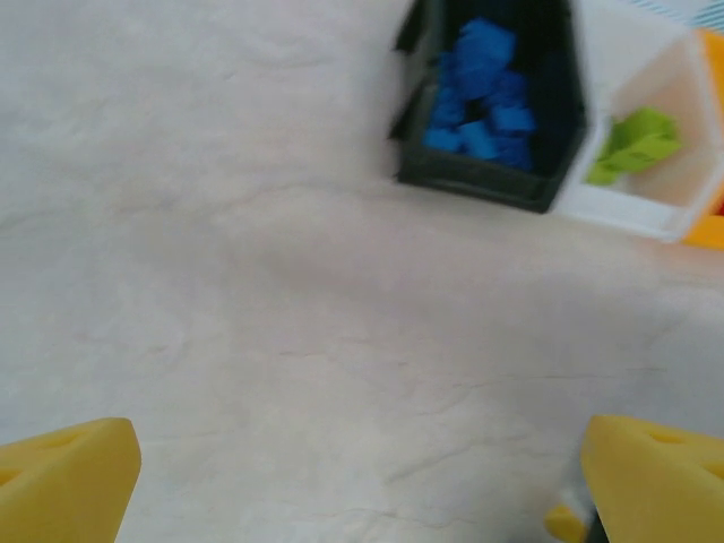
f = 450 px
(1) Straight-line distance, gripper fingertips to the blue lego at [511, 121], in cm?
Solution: 31.2 centimetres
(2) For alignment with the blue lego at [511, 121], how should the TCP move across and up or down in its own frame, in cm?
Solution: 12.0 centimetres to the right, 2.8 centimetres up
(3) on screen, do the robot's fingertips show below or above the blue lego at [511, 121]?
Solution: below
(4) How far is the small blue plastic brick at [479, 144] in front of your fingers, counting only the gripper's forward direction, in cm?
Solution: 26.3 centimetres
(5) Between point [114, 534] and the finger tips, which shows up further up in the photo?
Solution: the finger tips
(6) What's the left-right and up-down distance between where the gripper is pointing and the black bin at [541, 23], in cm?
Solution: 14.9 centimetres to the right, 9.8 centimetres up
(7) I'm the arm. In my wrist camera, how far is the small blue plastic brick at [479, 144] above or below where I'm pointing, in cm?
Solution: 1.5 centimetres up
